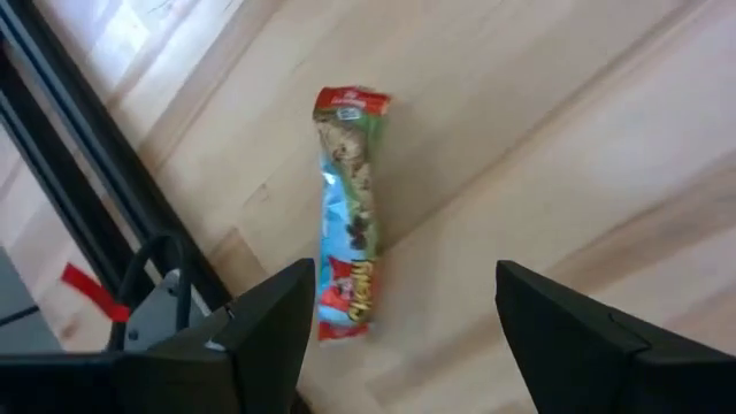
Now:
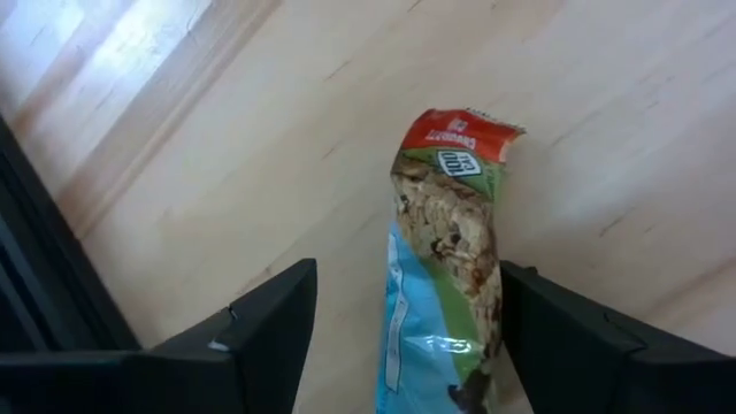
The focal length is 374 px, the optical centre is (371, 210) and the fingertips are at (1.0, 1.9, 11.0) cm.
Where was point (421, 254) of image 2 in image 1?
[331, 160]
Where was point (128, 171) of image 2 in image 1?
[178, 133]
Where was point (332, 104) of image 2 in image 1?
[296, 84]
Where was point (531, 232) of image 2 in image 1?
[400, 151]
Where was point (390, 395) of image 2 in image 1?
[325, 240]
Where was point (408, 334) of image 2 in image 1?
[330, 204]
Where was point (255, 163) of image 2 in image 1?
[253, 124]
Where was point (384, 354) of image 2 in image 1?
[322, 219]
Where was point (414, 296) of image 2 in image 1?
[330, 182]
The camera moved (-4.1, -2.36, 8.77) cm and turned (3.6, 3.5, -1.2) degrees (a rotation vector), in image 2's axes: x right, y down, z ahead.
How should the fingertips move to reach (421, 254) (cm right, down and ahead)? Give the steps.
Match in image 1: (331, 160)
Lens distortion: small
Corrected for the turn = (331, 160) rotated by (-3.6, -3.5, 1.2) degrees = (309, 182)
Shift in x = 309 - 421 = -112 px
Pixels from centre = 309 - 371 = -62 px
Depth = (focal length * move right - pixels from centre * move ahead) / shift = (374 * (-4.1) - (-62) * 8.77) / (-112) = (-1533.4 - (-543.74)) / (-112) = -989.66 / (-112) = 8.8 cm
Right of the camera = (x - centre x) * depth / focal length = (421 - 371) * 8.8 / 374 = 1.2 cm
Down from the camera = (y - centre y) * depth / focal length = (254 - 210) * 8.8 / 374 = 1.0 cm
Offset = (right, down, depth) - fingertips = (1.2, 1.0, 8.8) - (1.0, 1.9, 11.0) = (0.2, -0.9, -2.2) cm
Between the fingers? maybe
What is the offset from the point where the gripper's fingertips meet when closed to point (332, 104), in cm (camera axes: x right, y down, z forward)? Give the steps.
Match in image 1: (296, 84)
Lens distortion: small
Corrected for the turn = (296, 84) rotated by (-3.6, -3.5, 1.2) degrees = (276, 106)
Shift in x = 276 - 332 = -56 px
Pixels from centre = 276 - 371 = -95 px
Depth = (focal length * move right - pixels from centre * move ahead) / shift = (374 * (-4.1) - (-95) * 8.77) / (-56) = (-1533.4 - (-833.15)) / (-56) = -700.25 / (-56) = 12.5 cm
Right of the camera = (x - centre x) * depth / focal length = (332 - 371) * 12.5 / 374 = -1.3 cm
Down from the camera = (y - centre y) * depth / focal length = (104 - 210) * 12.5 / 374 = -3.5 cm
Offset = (right, down, depth) - fingertips = (-1.3, -3.5, 12.5) - (1.0, 1.9, 11.0) = (-2.3, -5.4, 1.5) cm
Between the fingers? no
